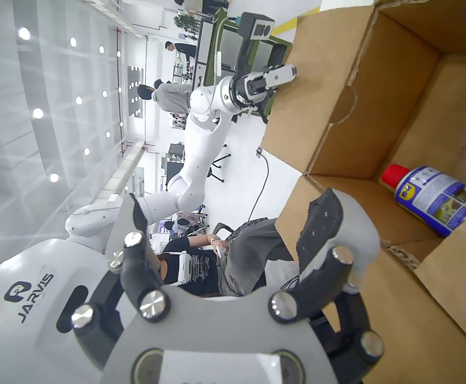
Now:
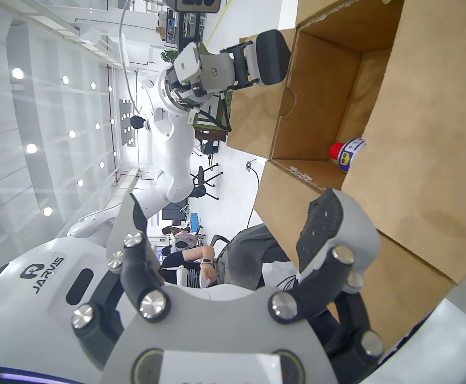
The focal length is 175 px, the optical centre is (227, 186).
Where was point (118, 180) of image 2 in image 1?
[124, 151]
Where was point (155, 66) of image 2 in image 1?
[167, 31]
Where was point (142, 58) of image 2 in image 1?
[154, 22]
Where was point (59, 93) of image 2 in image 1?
[67, 57]
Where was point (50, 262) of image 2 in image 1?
[38, 280]
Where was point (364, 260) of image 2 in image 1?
on the gripper
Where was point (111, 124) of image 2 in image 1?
[119, 92]
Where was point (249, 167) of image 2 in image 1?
[259, 153]
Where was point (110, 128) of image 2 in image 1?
[118, 96]
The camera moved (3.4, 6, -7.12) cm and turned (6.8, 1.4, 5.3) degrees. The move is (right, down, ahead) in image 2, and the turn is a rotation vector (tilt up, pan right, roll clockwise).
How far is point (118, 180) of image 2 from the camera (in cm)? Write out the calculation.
Match in image 1: (124, 151)
Lens distortion: small
Corrected for the turn = (124, 151) rotated by (-6.8, -1.4, -5.3) degrees = (118, 182)
Disparity in y = 182 − 180 = 2 px, too small to triangulate
Depth by eye ≈ 583.5 cm
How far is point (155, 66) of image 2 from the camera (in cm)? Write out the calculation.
Match in image 1: (167, 31)
Lens distortion: too large to triangulate
Depth by eye ≈ 551.6 cm
